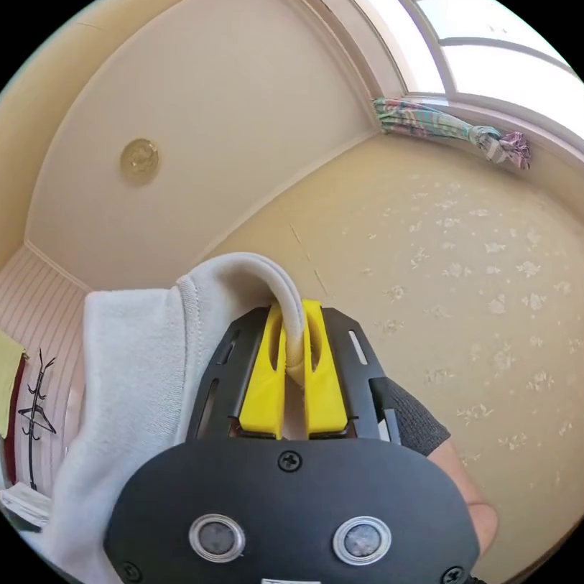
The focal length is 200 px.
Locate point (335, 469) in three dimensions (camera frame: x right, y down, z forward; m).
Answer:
(0.011, 0.047, 0.041)

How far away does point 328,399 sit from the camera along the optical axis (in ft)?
0.220

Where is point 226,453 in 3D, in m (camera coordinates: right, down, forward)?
(-0.019, 0.045, 0.045)

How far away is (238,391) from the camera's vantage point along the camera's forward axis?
0.228ft

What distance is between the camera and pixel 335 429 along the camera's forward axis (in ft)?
0.189

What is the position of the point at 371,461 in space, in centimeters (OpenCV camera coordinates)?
(2.2, 4.7, 4.1)

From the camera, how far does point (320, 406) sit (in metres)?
0.065

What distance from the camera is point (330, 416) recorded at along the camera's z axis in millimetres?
61

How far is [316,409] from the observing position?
6.4cm

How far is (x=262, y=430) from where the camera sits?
59mm

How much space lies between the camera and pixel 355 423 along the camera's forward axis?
5.8cm

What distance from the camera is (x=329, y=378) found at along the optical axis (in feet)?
0.245
